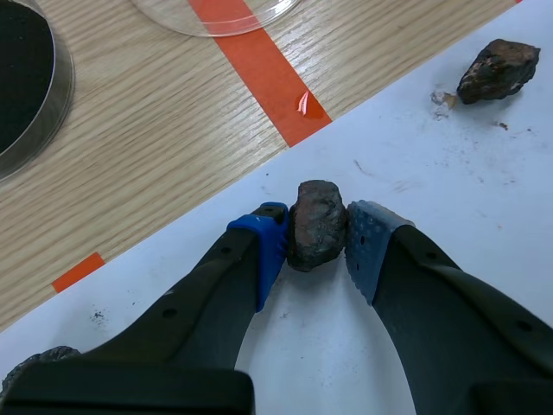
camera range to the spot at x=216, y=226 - 125 mm
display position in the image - not in view
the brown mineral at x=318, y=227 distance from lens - 113 mm
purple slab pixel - not in view
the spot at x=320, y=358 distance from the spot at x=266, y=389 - 21 mm
